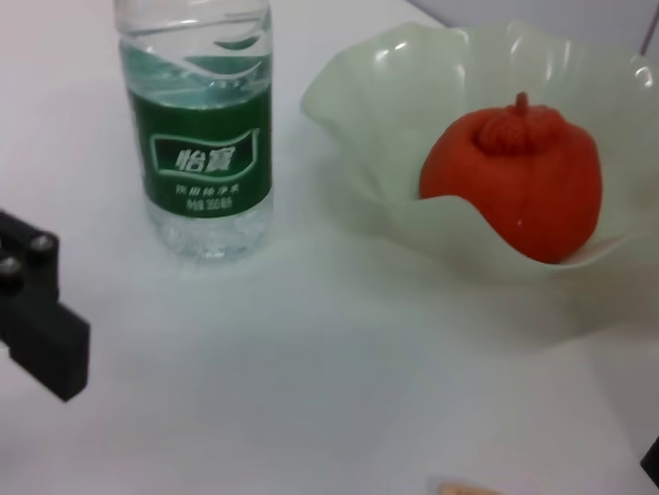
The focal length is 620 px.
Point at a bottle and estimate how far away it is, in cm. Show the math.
Position in the image: (196, 56)
Endpoints: (136, 129), (270, 129)
Apparent size = 270 − 136 = 134 px
Actual size ≈ 5.4 cm
Depth = focal length × actual size ÷ apparent size = 620 × 5.4 ÷ 134 = 25.0 cm
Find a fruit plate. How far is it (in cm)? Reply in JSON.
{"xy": [389, 93], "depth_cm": 37.5}
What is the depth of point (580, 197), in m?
0.281
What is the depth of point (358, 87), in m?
0.353
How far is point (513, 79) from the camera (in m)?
0.389
